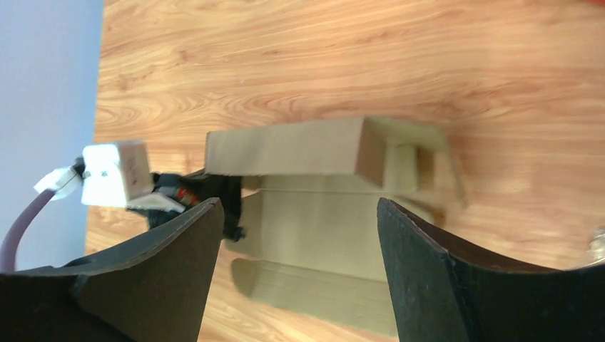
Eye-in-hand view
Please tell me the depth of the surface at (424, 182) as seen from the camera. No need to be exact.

around 30 cm

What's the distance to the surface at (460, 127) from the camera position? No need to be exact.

around 28 cm

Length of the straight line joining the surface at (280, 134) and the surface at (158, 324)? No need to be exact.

around 21 cm

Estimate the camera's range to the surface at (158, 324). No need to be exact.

around 8 cm

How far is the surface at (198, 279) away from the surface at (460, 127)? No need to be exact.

around 26 cm

